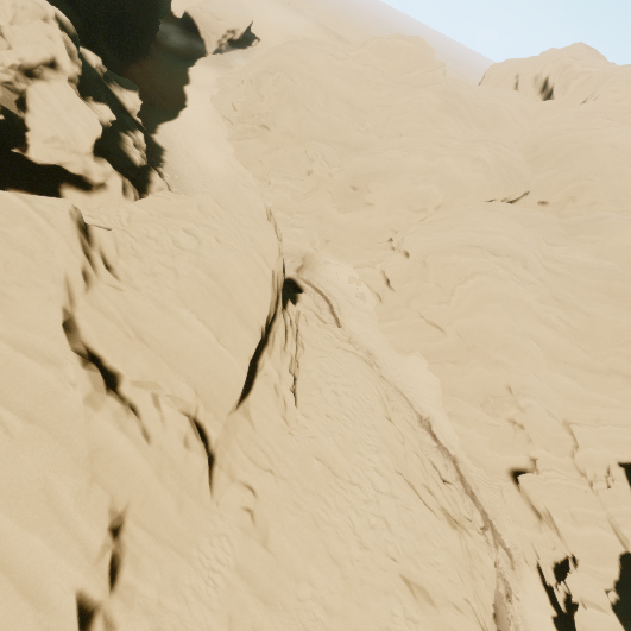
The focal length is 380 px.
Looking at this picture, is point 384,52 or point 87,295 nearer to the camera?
point 87,295

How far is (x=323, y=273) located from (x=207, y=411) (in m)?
23.2

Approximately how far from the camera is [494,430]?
26.3 m

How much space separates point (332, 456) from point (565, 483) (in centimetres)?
1621

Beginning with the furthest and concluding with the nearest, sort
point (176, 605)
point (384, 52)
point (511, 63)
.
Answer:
point (511, 63) → point (384, 52) → point (176, 605)

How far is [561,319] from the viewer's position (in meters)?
26.3

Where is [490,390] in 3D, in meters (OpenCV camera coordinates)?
(11.48, 4.89, 26.40)

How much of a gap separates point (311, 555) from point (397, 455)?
5763 mm

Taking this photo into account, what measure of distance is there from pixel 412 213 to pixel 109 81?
1114 inches

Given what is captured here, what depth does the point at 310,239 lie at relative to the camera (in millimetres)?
33961

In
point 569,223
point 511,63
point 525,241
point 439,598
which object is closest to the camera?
point 439,598

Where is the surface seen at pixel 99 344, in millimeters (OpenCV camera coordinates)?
(-5421, 701, 9189)

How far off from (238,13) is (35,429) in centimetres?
6562

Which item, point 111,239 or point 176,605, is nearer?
point 176,605

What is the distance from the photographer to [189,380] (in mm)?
10630

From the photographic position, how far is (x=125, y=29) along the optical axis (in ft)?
126

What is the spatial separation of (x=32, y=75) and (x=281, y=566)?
2701cm

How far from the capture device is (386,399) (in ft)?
60.7

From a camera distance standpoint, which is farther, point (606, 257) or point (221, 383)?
point (606, 257)

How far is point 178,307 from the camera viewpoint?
433 inches

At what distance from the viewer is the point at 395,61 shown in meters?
37.6

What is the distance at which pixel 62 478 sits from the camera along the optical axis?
754 centimetres

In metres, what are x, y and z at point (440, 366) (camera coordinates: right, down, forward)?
(8.98, 3.65, 28.64)
